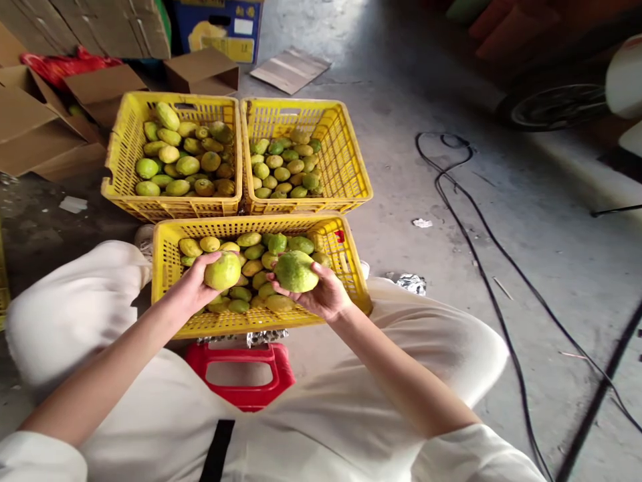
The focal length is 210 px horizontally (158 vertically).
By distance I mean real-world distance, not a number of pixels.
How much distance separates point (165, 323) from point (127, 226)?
0.670m

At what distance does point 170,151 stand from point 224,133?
0.193 m

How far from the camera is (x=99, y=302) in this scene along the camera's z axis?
20.9 cm

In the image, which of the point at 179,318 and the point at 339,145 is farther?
the point at 339,145

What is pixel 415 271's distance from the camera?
95.3cm

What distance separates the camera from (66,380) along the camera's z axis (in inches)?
5.93

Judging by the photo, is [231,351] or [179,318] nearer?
[179,318]

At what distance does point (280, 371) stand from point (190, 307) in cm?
41.8

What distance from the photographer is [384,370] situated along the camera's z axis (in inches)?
11.80

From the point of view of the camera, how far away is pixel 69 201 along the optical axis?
513 mm

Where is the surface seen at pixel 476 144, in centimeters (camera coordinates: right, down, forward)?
(72.7, -63.6, 134.8)

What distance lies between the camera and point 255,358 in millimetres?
530

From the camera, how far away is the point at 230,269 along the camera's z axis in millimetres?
258

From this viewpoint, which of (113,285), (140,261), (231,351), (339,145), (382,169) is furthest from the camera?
(382,169)

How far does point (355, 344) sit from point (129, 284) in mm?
410

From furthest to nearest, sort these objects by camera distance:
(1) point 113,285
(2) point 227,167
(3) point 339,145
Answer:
(3) point 339,145, (2) point 227,167, (1) point 113,285

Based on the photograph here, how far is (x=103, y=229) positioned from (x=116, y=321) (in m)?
0.621

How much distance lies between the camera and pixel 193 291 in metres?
0.238

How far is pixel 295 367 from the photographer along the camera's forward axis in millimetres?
647

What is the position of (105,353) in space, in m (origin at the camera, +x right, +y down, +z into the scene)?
(-0.246, 0.176, 0.178)

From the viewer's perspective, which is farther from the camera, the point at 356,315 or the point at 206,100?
the point at 206,100

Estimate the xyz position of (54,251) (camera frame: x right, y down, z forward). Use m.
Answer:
(-0.911, 0.049, 0.478)

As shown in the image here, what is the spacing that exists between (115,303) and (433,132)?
1.587 meters
